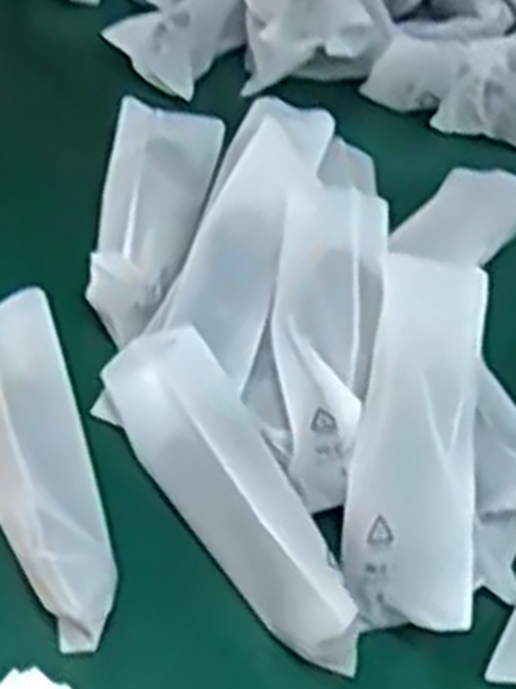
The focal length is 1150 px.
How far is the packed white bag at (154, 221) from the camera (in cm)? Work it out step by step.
Edges: (175, 112), (116, 345)
Actual size ~ 11.6 cm
Size in the image = sqrt((175 - 116)**2 + (345 - 112)**2) = 240 px
Depth = focal length * actual size / size in the image = 1150 * 11.6 / 240 = 55.6 cm
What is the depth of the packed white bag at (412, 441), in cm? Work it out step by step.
Edges: (419, 257), (403, 624)
Actual size ~ 14.6 cm
Size in the image = sqrt((419 - 403)**2 + (624 - 257)**2) = 367 px
Depth = focal length * actual size / size in the image = 1150 * 14.6 / 367 = 45.7 cm
